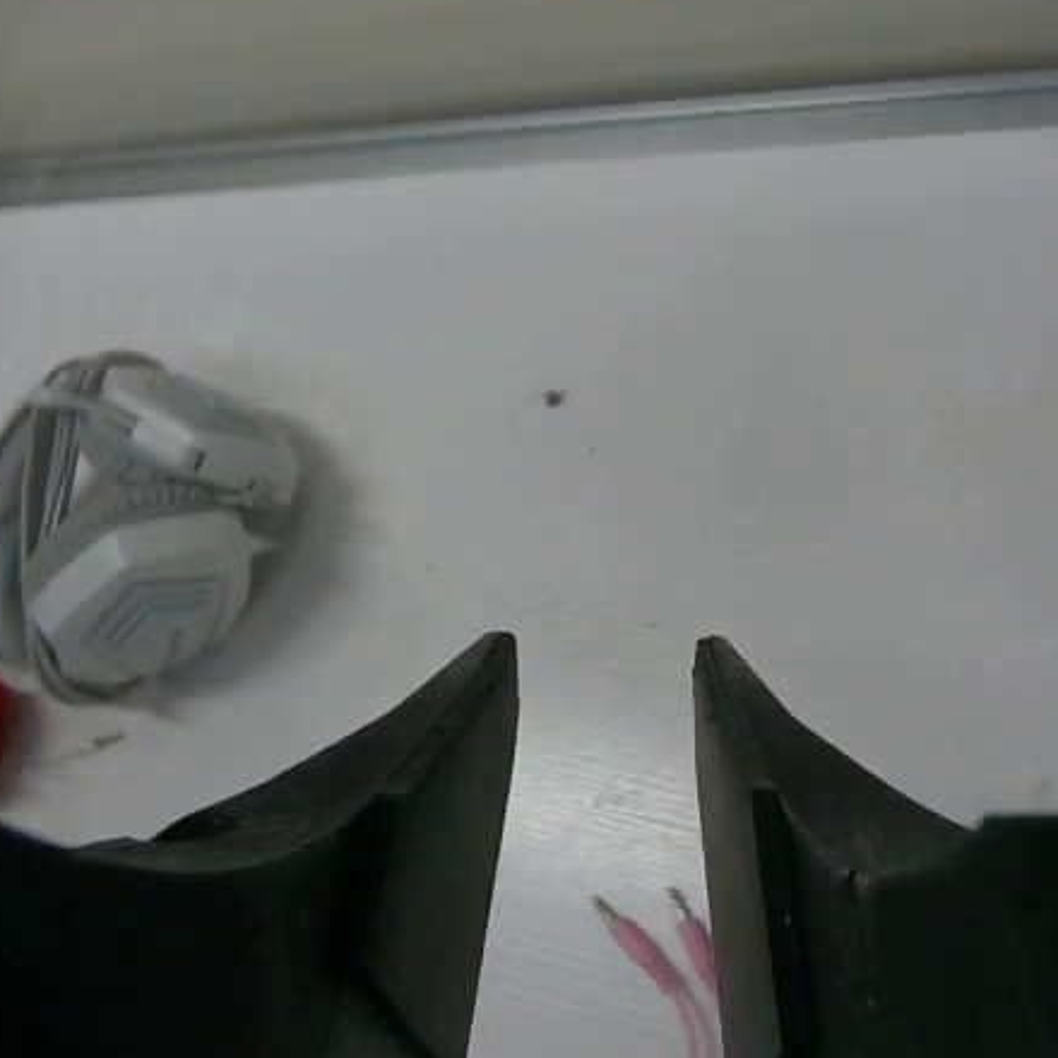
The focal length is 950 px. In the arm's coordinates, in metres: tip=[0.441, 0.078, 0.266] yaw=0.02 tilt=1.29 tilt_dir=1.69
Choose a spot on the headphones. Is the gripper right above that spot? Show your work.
Headphones: at (102, 590)
Where the gripper would land: (842, 822)
Gap right in the picture ≈ -0.291 m
Gap up in the picture ≈ 0.094 m
Picture right, in the arm's axes = (cos(yaw), sin(yaw)) = (cos(0.02), sin(0.02)) = (1.000, 0.020)
Picture up, in the arm's axes = (-sin(yaw), cos(yaw)) = (-0.020, 1.000)
Move = gap right × picture right + gap up × picture up = -0.291 × (1.000, 0.020) + 0.094 × (-0.020, 1.000) = (-0.293, 0.088) m
New position = tip + move = (0.441, 0.078) + (-0.293, 0.088) = (0.148, 0.166) m
Length of the move = √((-0.293)² + 0.088²) = 0.306 m
Lined up (within 0.02 m)? 0.306 ≥ 0.02, so no
